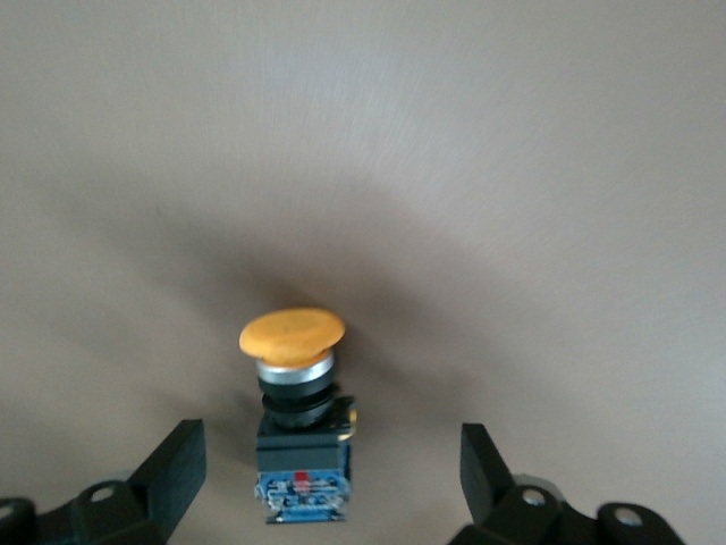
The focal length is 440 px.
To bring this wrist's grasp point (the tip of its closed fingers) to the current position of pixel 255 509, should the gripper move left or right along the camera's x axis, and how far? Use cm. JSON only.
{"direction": "left", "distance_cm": 4.1}

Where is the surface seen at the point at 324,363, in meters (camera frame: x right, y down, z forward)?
(-0.015, 0.034, 0.167)

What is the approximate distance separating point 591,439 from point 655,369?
0.137 feet

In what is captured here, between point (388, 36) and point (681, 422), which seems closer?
point (388, 36)

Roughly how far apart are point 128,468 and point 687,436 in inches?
10.03

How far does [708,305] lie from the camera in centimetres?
18.5

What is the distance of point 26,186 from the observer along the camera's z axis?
173 mm

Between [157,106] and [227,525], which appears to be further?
[227,525]

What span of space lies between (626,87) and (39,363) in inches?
10.51

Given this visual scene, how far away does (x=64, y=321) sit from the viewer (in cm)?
18.4

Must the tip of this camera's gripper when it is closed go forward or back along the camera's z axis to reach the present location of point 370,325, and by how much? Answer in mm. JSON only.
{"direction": "forward", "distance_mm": 23}

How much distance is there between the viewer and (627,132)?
17.1 centimetres

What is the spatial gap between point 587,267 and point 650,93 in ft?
0.23

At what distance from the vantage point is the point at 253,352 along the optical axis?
0.16 meters

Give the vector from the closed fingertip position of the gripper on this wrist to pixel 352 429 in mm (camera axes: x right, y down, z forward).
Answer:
(5, 1, 8)

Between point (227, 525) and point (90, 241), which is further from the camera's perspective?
point (227, 525)

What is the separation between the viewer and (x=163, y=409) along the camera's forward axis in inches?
7.61

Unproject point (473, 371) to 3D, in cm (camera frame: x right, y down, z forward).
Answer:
(4.7, 4.2, 19.1)

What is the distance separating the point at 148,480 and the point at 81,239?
11.1 cm

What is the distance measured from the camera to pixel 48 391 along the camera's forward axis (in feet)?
0.62

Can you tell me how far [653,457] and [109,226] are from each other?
258mm

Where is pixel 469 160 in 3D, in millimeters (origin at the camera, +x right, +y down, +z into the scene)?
(41, -45, 173)

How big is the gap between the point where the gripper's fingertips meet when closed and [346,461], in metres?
0.03

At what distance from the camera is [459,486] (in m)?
0.20

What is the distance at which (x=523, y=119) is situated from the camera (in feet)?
0.56
